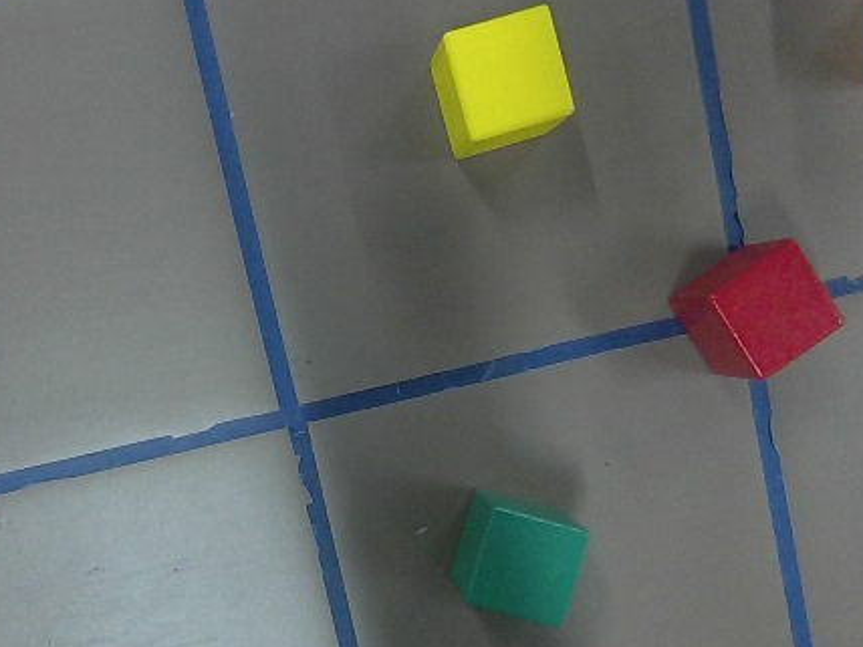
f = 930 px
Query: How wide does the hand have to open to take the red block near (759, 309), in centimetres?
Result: Around 6.3 centimetres across.
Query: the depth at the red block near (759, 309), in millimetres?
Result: The red block near (759, 309) sits about 435 millimetres away.
